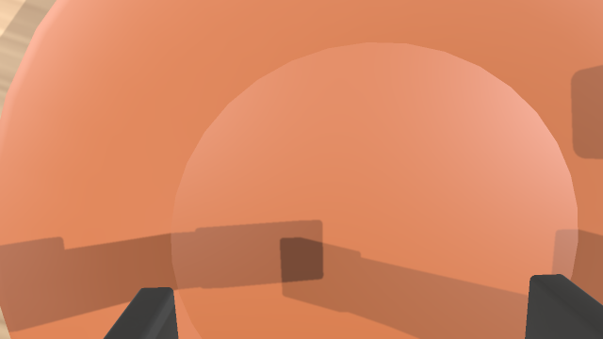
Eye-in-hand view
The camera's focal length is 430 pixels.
The fingertips lie closer to one of point column 509, row 255 and the plate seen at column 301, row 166: the plate.
The fingertips lie closer to one of point column 481, row 24 and point column 382, row 316: point column 382, row 316.
